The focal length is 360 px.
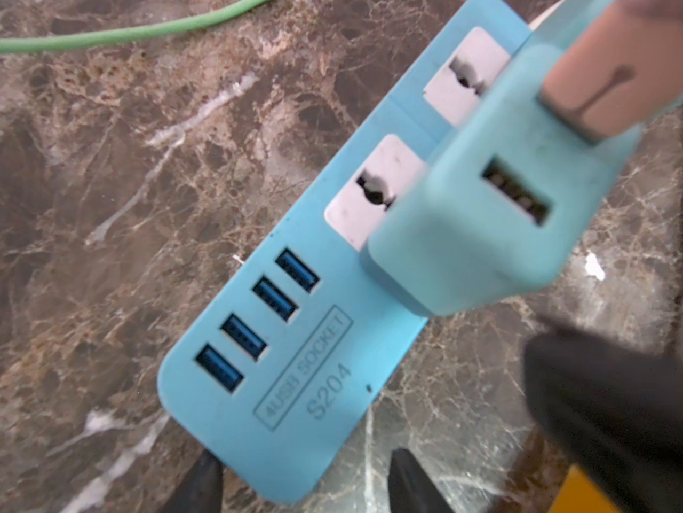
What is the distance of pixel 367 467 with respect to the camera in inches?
4.84

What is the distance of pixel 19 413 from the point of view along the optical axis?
99 millimetres

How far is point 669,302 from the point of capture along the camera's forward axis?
168 mm

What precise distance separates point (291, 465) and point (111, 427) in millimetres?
62

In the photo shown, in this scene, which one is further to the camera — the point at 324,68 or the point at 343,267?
the point at 324,68

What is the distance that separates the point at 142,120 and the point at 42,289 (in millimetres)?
63

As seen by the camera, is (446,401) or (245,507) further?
(446,401)

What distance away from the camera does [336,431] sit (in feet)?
0.304

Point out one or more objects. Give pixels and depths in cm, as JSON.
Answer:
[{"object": "light-blue plastic power strip", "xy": [304, 387], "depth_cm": 9.2}]

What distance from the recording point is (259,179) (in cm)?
12.9

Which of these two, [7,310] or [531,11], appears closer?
[7,310]

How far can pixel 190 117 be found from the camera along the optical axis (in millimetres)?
127

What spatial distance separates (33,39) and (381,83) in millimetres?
128

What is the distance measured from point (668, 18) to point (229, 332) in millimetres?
92

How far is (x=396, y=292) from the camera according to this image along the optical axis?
98mm

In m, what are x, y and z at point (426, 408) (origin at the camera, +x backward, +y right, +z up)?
(-0.132, 0.030, -0.051)

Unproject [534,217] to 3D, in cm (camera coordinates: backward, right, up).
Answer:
(-6.0, 3.0, 0.6)

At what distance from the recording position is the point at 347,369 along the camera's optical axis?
9.6 centimetres
